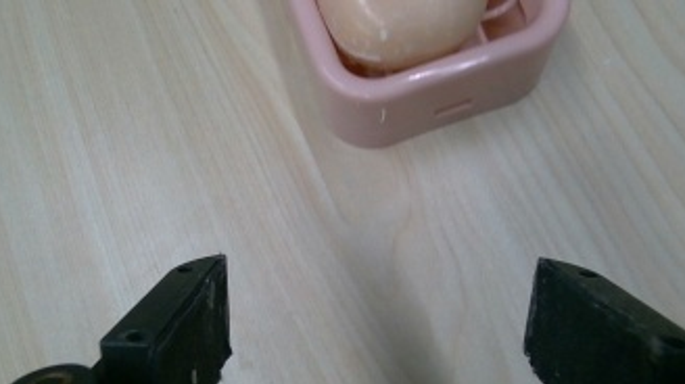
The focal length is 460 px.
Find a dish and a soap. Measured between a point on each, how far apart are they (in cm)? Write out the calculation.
Dish: at (435, 78), depth ≈ 14.1 cm
Soap: at (397, 28), depth ≈ 13.8 cm
Gap across the image ≈ 1.9 cm
Depth gap = 14.1 - 13.8 = 0.3 cm
Distance = √(gap across the image² + depth gap²) = √(1.9² + 0.3²) = 1.9 cm
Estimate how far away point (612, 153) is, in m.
0.163
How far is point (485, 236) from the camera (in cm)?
16.2
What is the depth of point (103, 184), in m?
0.180
